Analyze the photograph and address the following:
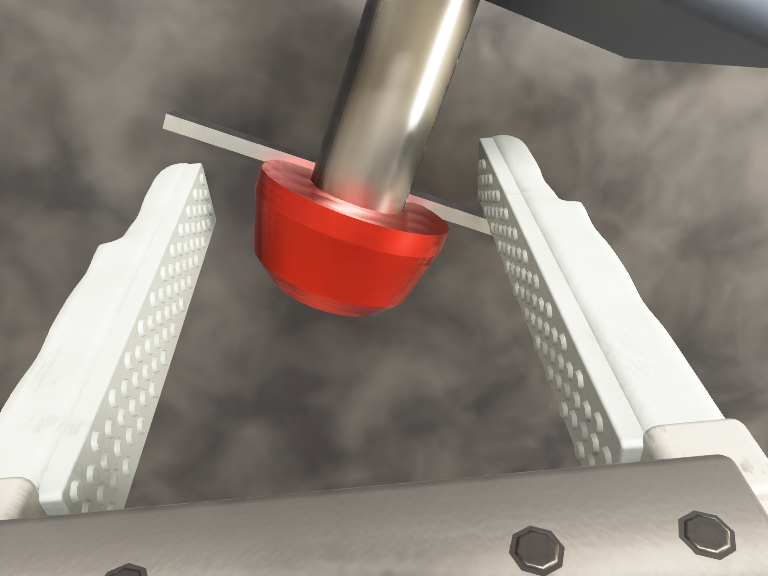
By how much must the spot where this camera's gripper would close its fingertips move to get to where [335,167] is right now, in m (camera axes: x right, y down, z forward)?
(-0.002, -0.002, -0.007)

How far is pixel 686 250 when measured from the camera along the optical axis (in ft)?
1.012

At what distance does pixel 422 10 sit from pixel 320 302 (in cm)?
7.2

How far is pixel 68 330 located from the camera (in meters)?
0.105

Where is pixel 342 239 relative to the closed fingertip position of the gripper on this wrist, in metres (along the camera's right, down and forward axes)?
(0.001, 0.017, -0.018)

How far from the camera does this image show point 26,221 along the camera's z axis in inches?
10.71

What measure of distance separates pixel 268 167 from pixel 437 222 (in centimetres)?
4.7

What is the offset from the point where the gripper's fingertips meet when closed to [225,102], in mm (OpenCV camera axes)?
(-55, -48, 97)

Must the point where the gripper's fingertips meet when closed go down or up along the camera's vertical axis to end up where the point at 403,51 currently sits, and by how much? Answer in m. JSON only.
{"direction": "up", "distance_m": 0.026}

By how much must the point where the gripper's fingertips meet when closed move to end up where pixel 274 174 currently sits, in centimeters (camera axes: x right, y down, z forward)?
(-1.7, 0.0, -0.6)

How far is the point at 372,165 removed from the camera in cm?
15.5

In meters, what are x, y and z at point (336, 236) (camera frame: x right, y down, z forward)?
(-0.011, -0.012, 0.148)

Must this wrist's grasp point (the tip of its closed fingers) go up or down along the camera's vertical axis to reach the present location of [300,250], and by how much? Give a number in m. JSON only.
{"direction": "down", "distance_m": 0.019}

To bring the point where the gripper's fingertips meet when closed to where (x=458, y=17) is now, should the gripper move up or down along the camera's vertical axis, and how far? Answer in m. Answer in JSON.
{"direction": "up", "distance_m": 0.034}

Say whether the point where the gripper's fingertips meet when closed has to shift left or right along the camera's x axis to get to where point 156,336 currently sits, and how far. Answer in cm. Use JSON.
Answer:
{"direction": "left", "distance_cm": 3.1}

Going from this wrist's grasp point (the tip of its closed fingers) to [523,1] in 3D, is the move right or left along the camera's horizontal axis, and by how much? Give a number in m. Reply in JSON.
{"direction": "right", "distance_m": 0.043}

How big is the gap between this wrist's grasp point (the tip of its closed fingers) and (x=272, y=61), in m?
0.118

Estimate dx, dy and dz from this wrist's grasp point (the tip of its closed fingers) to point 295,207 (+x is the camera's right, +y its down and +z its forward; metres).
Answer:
(-0.010, 0.009, -0.017)

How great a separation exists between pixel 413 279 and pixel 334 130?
0.042 metres

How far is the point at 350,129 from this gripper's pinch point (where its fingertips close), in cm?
1.5
